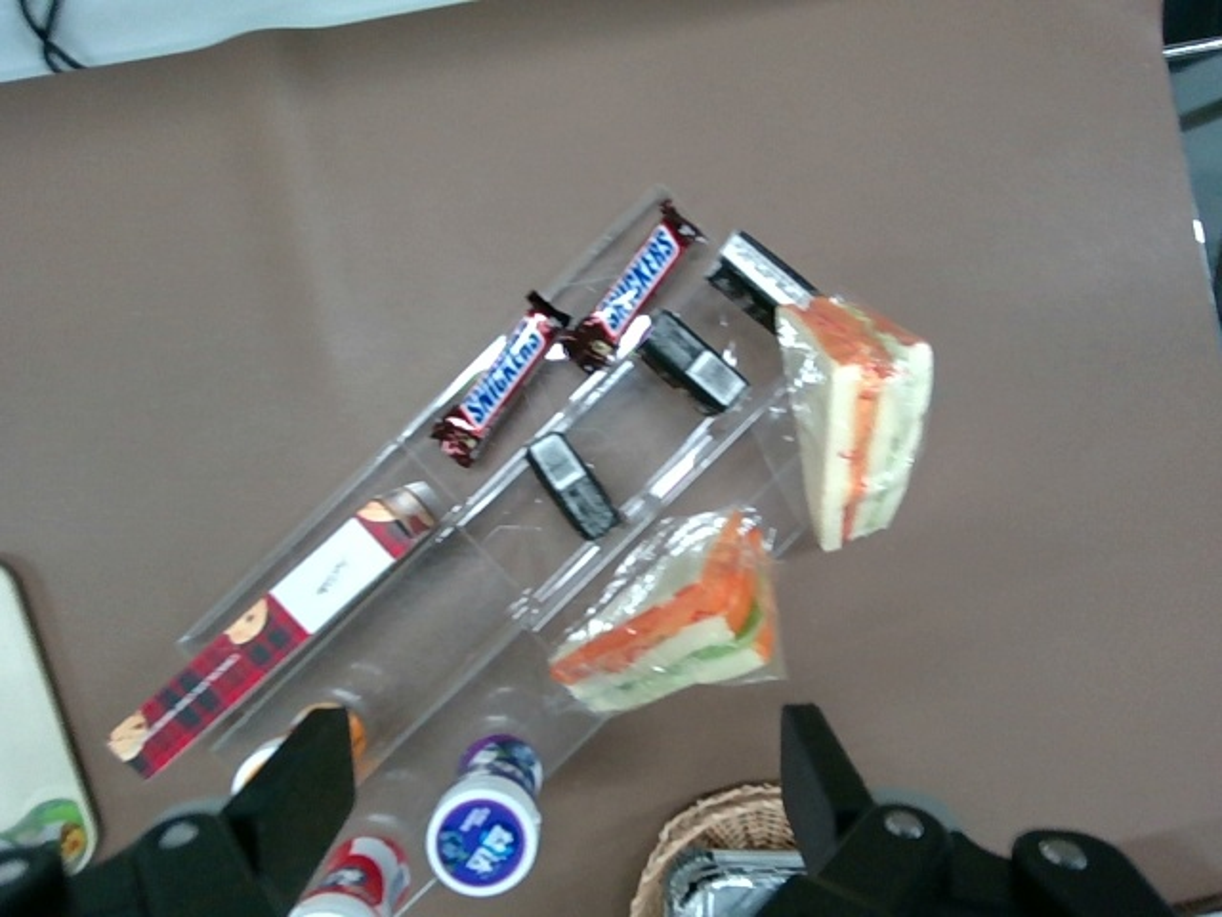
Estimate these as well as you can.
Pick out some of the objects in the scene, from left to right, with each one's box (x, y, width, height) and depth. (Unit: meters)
1. white plastic board: [0, 565, 97, 306], 0.578 m
2. clear plastic tray: [181, 187, 625, 707], 0.588 m
3. white bottle purple cap: [426, 736, 116, 160], 0.366 m
4. chocolate bar: [432, 292, 139, 176], 0.547 m
5. chocolate bar: [527, 434, 94, 107], 0.455 m
6. wrapped sandwich: [550, 510, 227, 203], 0.359 m
7. chocolate bar: [563, 201, 142, 172], 0.555 m
8. wicker basket: [630, 783, 166, 134], 0.573 m
9. chocolate bar: [640, 309, 108, 104], 0.457 m
10. chocolate bar: [706, 231, 113, 103], 0.460 m
11. wrapped sandwich: [775, 294, 159, 256], 0.354 m

